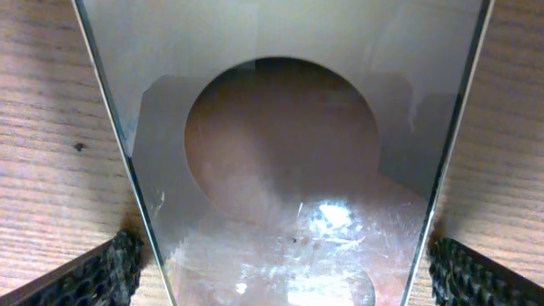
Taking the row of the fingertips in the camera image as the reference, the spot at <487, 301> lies below it.
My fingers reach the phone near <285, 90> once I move 1 millimetre to the left, 54 millimetres up and 1 millimetre back.
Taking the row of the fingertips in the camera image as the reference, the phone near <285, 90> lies above it.
